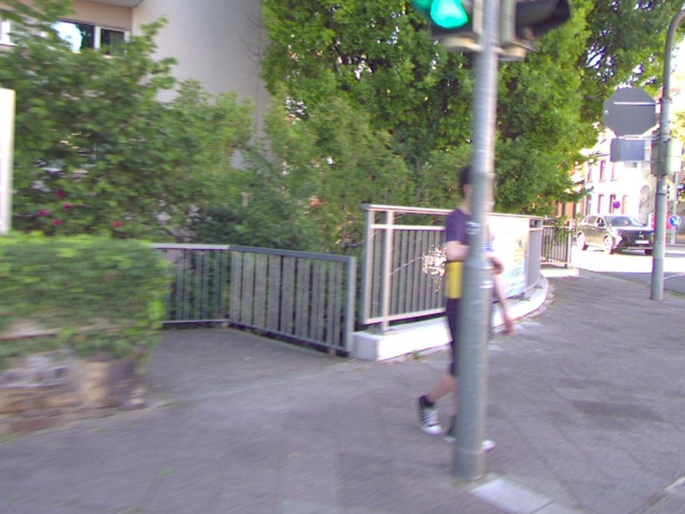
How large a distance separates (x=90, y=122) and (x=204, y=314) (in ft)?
7.84

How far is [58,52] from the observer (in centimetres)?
602

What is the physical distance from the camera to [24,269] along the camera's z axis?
11.7ft

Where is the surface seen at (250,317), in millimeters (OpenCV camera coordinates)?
(-1000, 626, 7270)

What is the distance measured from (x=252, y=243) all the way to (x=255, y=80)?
13.2 metres

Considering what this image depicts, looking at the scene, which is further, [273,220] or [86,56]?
[273,220]

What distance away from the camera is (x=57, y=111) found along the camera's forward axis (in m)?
7.08

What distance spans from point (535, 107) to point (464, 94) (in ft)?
3.97

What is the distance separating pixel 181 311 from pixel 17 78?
2936 millimetres

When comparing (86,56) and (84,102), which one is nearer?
(86,56)

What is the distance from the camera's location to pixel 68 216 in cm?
644

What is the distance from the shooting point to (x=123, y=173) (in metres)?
7.06

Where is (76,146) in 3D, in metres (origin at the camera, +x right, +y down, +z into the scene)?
(-3.21, -1.27, 7.74)

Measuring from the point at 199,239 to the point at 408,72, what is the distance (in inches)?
227

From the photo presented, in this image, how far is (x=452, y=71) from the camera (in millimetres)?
12046

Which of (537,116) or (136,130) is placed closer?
(136,130)

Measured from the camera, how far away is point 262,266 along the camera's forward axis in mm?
7567

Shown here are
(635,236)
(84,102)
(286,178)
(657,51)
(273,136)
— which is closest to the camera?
(84,102)

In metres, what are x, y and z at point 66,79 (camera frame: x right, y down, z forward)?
(-2.74, -1.69, 6.31)

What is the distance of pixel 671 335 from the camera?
27.9 ft

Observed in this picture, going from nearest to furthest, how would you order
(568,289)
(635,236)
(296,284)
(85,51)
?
(85,51), (296,284), (568,289), (635,236)

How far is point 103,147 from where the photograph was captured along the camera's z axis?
6960 mm

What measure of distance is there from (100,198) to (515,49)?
444 cm
